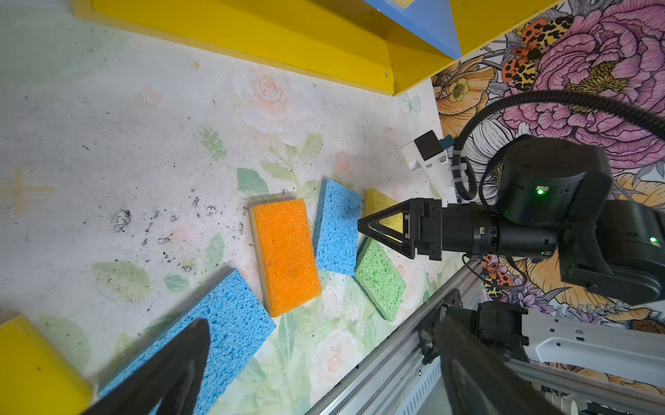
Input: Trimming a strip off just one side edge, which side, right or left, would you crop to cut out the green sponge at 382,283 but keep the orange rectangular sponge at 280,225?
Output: Right
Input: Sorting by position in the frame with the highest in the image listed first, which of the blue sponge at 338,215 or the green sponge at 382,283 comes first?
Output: The blue sponge
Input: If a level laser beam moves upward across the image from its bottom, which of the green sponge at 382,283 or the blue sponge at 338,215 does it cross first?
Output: The green sponge
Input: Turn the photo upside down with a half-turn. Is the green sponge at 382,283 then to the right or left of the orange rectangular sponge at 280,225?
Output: Left
